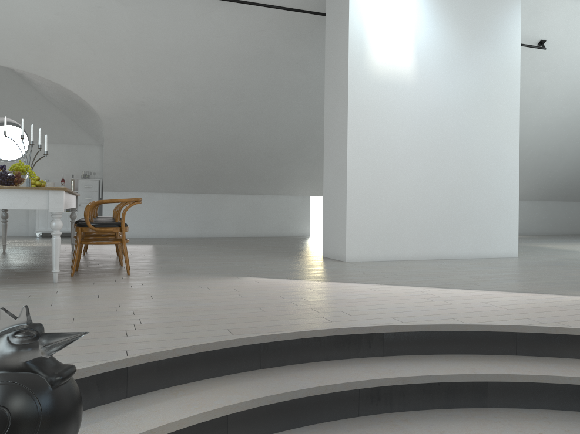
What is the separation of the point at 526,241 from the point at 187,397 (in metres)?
10.0

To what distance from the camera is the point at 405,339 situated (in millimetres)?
2971

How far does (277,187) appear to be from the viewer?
11.2 m

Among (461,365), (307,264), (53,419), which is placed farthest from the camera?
(307,264)

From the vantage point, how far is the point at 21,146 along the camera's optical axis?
41.3 metres

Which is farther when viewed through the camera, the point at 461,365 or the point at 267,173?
the point at 267,173

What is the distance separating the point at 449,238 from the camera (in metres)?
6.85

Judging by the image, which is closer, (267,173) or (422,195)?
(422,195)

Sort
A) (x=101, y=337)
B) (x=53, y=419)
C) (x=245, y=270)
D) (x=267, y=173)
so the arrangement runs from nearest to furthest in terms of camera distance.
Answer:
1. (x=53, y=419)
2. (x=101, y=337)
3. (x=245, y=270)
4. (x=267, y=173)

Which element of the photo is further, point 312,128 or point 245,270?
point 312,128

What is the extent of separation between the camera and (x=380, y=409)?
8.43 ft

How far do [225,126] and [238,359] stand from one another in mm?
7160

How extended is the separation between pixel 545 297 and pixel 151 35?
6216 mm

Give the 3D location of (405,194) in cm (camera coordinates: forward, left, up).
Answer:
(661, -147, 29)

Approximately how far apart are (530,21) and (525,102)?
210 centimetres

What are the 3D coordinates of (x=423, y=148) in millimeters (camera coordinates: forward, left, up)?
(6686, -1725, 882)

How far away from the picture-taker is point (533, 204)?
1390 cm

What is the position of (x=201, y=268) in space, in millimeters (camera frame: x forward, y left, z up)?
(5501, 928, -541)

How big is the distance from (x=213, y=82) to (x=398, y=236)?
4.04 metres

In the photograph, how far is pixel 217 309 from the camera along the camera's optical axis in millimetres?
3324

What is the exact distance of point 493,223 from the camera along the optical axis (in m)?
7.10

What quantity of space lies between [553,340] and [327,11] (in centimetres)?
531

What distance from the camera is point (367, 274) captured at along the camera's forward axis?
17.1ft
